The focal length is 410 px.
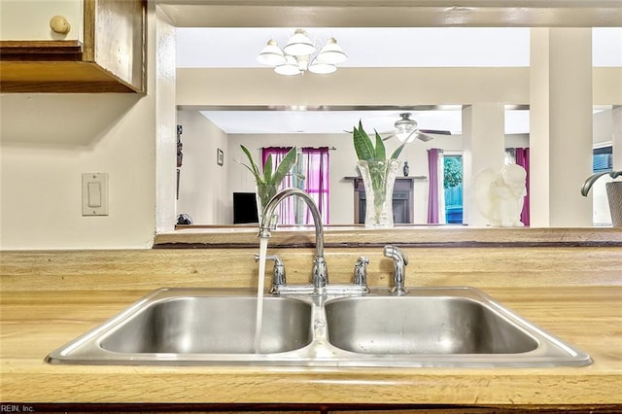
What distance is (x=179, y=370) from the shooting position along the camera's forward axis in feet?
1.69

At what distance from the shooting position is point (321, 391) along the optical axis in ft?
1.62

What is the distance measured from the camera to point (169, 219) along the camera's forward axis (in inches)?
43.7

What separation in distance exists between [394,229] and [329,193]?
6027mm

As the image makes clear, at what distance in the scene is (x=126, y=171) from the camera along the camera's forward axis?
1026 millimetres

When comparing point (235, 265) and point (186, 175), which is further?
point (186, 175)

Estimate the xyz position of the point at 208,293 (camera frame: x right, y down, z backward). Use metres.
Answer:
(-0.24, 0.20, -0.94)

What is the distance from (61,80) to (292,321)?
2.54 feet

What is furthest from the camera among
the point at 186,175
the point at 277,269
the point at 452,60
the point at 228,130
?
the point at 228,130

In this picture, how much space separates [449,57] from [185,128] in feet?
9.55

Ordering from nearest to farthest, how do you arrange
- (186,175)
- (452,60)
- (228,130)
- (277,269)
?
(277,269) < (452,60) < (186,175) < (228,130)

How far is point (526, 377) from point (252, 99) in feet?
11.2

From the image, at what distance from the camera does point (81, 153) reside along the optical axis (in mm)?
1023

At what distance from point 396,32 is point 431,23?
188 cm

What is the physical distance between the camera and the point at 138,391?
0.50 metres

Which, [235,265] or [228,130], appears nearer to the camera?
[235,265]

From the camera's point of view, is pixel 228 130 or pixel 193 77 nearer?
pixel 193 77

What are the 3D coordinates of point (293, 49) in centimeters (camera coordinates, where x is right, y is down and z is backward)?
(-10, -96, -250)

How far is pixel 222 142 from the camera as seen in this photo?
657 cm

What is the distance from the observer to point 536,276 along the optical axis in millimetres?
1022

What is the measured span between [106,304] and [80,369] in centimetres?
36

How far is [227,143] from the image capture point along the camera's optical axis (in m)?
6.93

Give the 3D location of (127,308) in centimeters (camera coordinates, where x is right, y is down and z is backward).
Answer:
(-36, 20, -81)
